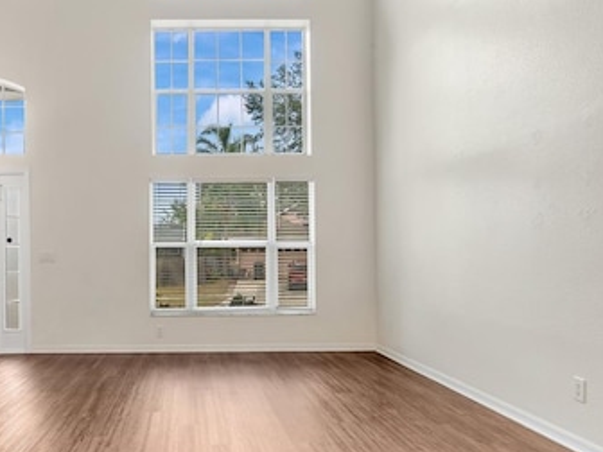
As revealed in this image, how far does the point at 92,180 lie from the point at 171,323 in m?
1.88

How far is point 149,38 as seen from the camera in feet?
20.6

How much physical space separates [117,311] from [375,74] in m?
4.00

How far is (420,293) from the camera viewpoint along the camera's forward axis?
5.43 metres

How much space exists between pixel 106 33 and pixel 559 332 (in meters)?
5.37

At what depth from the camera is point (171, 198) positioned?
633 centimetres

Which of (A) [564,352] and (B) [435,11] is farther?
(B) [435,11]

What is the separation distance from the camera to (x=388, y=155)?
20.6ft

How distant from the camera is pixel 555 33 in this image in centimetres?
361

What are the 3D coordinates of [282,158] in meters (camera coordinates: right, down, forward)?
(-0.25, -0.77, 6.54)

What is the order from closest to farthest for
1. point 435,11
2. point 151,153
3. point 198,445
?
point 198,445 < point 435,11 < point 151,153

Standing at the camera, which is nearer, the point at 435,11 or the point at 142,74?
the point at 435,11

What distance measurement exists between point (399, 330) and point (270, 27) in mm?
3796

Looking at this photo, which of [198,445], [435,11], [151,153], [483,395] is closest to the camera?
[198,445]

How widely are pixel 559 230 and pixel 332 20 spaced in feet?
13.5

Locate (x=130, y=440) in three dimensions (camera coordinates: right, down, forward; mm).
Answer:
(-1011, 1267, 3090)

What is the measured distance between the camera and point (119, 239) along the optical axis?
19.9 ft

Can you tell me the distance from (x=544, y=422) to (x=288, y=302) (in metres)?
3.34

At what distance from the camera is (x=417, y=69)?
555cm

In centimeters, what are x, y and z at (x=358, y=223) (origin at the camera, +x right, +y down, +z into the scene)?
(60, -2, 658)

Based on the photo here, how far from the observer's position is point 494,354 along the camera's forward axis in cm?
414

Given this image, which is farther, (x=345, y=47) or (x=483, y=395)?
(x=345, y=47)

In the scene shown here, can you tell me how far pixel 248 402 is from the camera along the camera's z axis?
408 centimetres
